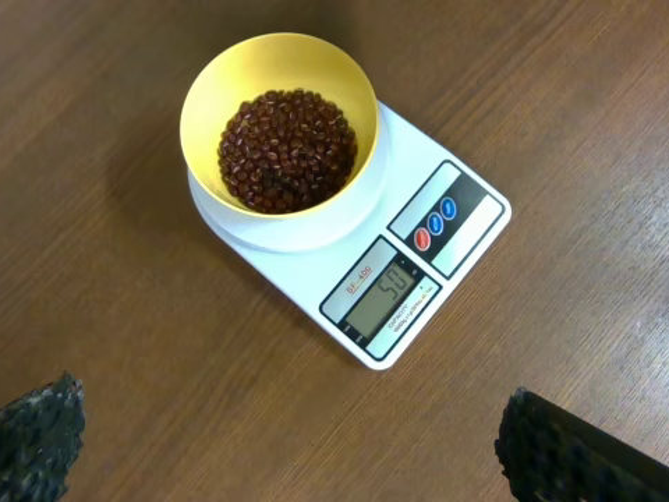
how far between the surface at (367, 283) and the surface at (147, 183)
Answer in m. 0.191 metres
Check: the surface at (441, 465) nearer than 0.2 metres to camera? no
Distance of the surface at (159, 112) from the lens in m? 0.364 metres
